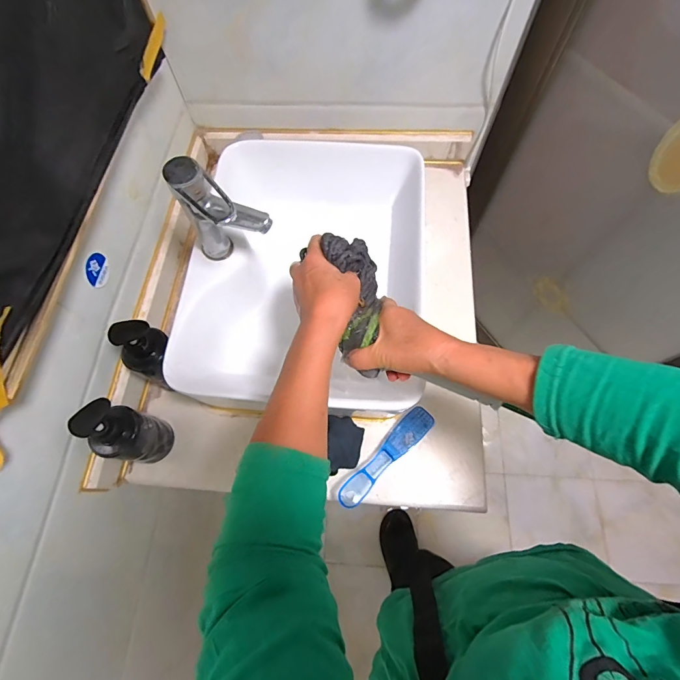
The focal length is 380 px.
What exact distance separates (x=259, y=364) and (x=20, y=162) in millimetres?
375

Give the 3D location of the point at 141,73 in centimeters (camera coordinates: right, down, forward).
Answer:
(-28.2, -38.0, 53.5)

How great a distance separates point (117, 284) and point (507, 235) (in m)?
0.925

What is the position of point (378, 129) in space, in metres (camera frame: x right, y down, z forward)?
(0.076, -0.413, 0.740)

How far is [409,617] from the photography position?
1.341 feet

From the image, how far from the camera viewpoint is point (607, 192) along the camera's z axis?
0.743 meters

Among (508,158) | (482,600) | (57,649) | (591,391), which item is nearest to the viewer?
(591,391)

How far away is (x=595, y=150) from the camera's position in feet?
2.346

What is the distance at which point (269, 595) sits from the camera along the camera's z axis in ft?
0.769

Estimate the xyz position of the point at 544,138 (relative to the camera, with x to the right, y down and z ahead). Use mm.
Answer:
(433, -426, 796)

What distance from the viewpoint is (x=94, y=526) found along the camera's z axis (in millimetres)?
560

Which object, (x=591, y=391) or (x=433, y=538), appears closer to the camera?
(x=591, y=391)

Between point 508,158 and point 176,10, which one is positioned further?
point 508,158

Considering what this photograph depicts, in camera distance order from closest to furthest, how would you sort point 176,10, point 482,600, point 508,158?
point 482,600 → point 176,10 → point 508,158

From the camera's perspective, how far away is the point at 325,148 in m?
0.686

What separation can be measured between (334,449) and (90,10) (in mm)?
642

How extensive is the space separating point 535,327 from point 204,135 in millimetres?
969

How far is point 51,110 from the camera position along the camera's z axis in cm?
40.6

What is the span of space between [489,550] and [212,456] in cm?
98.1

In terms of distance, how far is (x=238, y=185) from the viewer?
690mm

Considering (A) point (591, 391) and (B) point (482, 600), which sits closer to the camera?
(A) point (591, 391)

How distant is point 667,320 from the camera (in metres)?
0.777

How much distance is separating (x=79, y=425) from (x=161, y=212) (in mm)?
395
